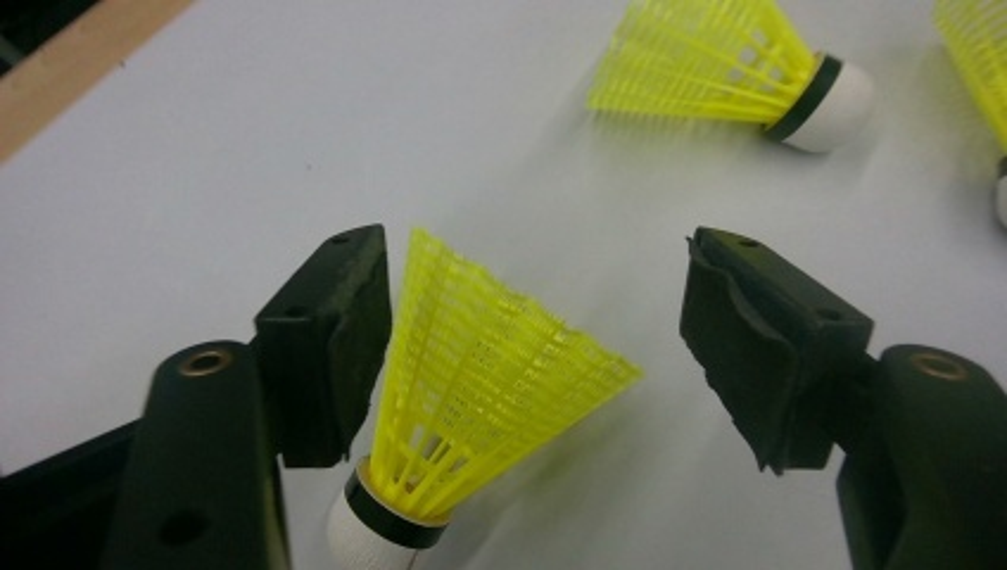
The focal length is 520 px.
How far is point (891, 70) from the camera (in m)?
0.178
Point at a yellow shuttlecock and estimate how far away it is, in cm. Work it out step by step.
Position in the image: (708, 58)
Edge pixels: (611, 41), (872, 92)
Size in the image = sqrt((872 - 611)^2 + (92 - 41)^2) = 266 px
Actual size: about 7.8 cm
Distance from the camera = focal length * actual size / size in the image = 520 * 7.8 / 266 = 15.2 cm
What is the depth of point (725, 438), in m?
0.136
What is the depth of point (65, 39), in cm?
29.0
